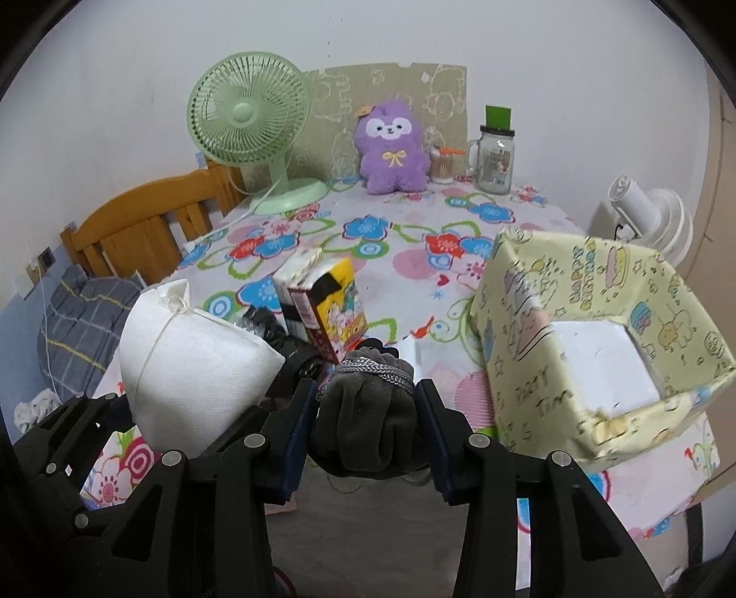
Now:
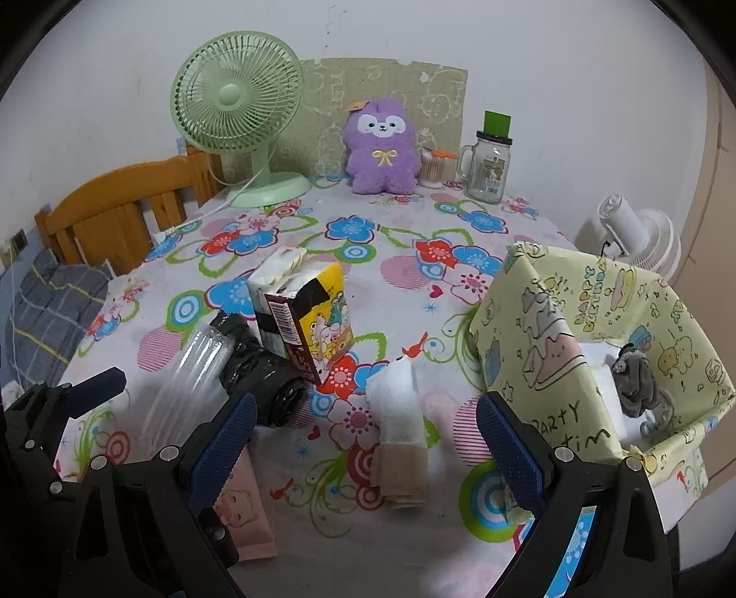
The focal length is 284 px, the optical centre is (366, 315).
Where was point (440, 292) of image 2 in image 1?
[447, 280]
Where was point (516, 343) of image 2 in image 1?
[502, 320]
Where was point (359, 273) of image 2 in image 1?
[373, 267]
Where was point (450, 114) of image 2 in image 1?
[454, 111]
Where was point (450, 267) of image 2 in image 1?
[457, 258]
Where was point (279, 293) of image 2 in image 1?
[299, 285]
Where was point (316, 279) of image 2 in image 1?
[329, 272]
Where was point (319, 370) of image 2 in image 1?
[336, 351]
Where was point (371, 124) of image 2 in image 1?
[379, 128]
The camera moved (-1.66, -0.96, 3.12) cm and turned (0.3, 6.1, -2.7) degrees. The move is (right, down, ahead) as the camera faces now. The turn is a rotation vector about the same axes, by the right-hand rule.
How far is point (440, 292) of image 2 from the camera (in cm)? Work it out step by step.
In image 1: (447, 280)
Lens distortion: small
Without the rotation = (447, 280) rotated by (-0.3, -6.1, 2.7) degrees = (417, 285)
Shift in x = 417 - 440 = -23 px
Pixels from centre = 417 - 366 = 51 px
Depth = (focal length · move right - pixels from centre · move ahead) / shift = (284 · (-1.66) - 51 · 3.12) / (-23) = (-471.44 - 159.12) / (-23) = -630.56 / (-23) = 27.4 cm
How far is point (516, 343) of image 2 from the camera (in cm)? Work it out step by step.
In image 1: (502, 320)
Lens distortion: too large to triangulate
Estimated depth ≈ 14.4 cm
